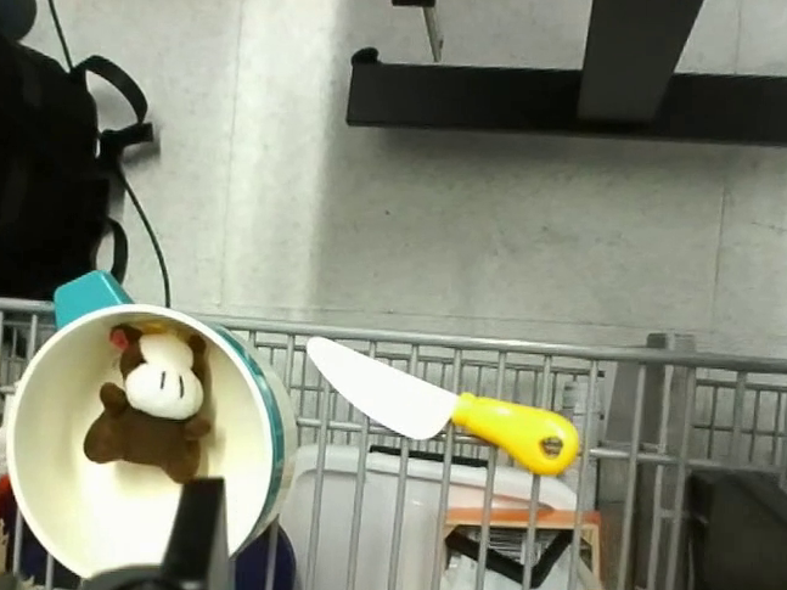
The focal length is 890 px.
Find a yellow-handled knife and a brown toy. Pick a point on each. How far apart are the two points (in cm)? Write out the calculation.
Yellow-handled knife: pixel (404, 402), depth ≈ 41.3 cm
Brown toy: pixel (150, 430), depth ≈ 41.5 cm
Difference across the image ≈ 11.9 cm
Depth difference = 41.5 - 41.3 = 0.2 cm
Total distance = sqrt(difference across the image^2 + depth difference^2) = sqrt(11.9^2 + 0.2^2) = 11.9 cm
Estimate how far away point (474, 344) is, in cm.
40.6
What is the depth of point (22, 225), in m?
1.078
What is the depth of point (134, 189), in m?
1.237
